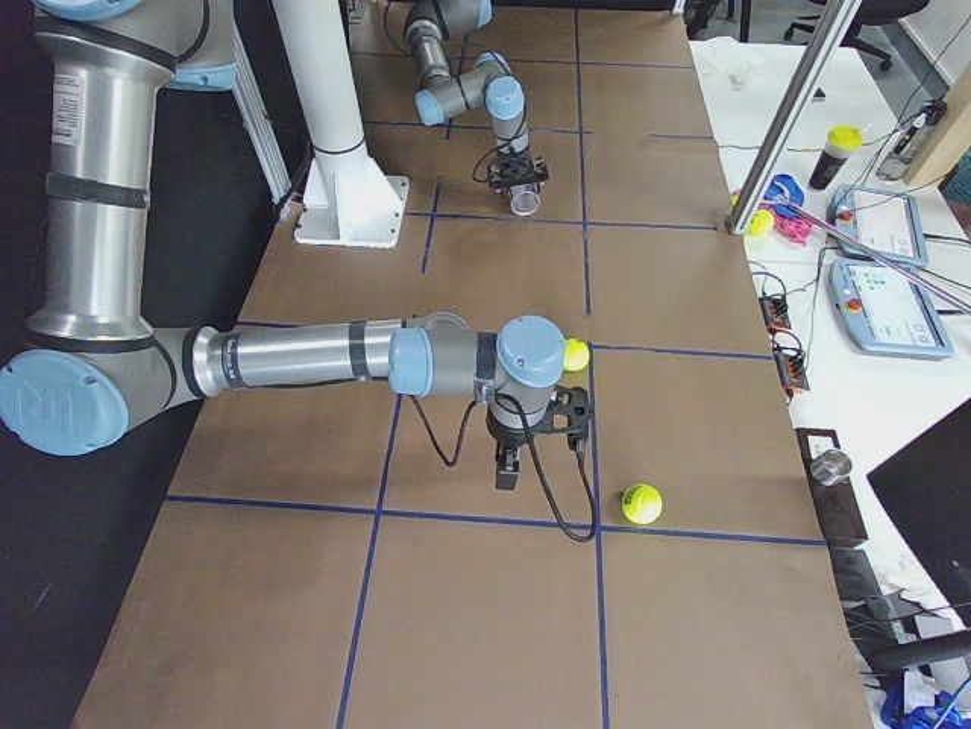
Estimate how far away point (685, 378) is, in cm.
119.3
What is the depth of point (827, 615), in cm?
92.3
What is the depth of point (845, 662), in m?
0.883
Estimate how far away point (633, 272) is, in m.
1.367
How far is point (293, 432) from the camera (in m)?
1.117
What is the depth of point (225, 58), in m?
0.669
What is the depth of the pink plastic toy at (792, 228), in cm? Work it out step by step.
Opposite edges: (775, 219), (809, 236)
Real size ≈ 10.4 cm
Size in the image = √((809 - 775)² + (236 - 219)²) = 38 px
Focal length ≈ 560 px
Depth = focal length · real size / size in the image = 560 · 10.4 / 38 = 153.3 cm
